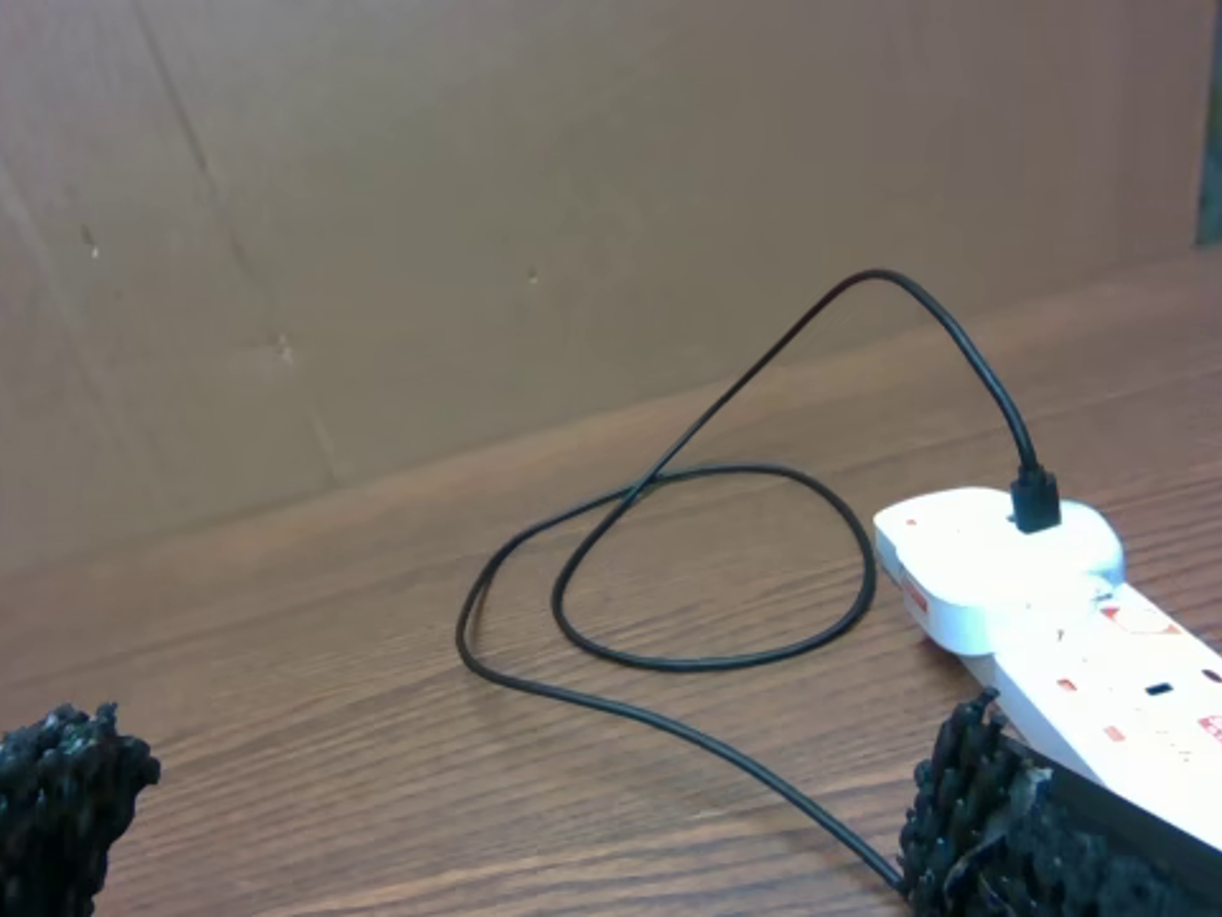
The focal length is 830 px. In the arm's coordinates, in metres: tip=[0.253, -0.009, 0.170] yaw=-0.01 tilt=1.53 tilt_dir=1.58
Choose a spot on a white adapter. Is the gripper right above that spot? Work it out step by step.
White adapter: pixel (1129, 701)
Spot straight below the gripper: below the image
Error right in the image ≈ 0.148 m
Error up in the image ≈ 0.126 m
Image right, in the arm's axes = (cos(yaw), sin(yaw)) = (cos(-0.01), sin(-0.01)) = (1.000, -0.010)
Image up, in the arm's axes = (-sin(yaw), cos(yaw)) = (0.010, 1.000)
Move = error right × image right + error up × image up = 0.148 × (1.000, -0.010) + 0.126 × (0.010, 1.000) = (0.149, 0.125) m
New position = tip + move = (0.253, -0.009) + (0.149, 0.125) = (0.402, 0.116) m
Length of the move = √(0.149² + 0.125²) = 0.194 m
Lined up (within 0.02 m)? 0.194 ≥ 0.02, so no
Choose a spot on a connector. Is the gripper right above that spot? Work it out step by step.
Connector: pixel (1037, 513)
Spot straight below the gripper: below the image
Error right in the image ≈ 0.151 m
Error up in the image ≈ 0.187 m
Image right, in the arm's axes = (cos(yaw), sin(yaw)) = (cos(-0.01), sin(-0.01)) = (1.000, -0.010)
Image up, in the arm's axes = (-sin(yaw), cos(yaw)) = (0.010, 1.000)
Move = error right × image right + error up × image up = 0.151 × (1.000, -0.010) + 0.187 × (0.010, 1.000) = (0.153, 0.185) m
New position = tip + move = (0.253, -0.009) + (0.153, 0.185) = (0.406, 0.176) m
Length of the move = √(0.153² + 0.185²) = 0.240 m
Lined up (within 0.02 m)? 0.240 ≥ 0.02, so no
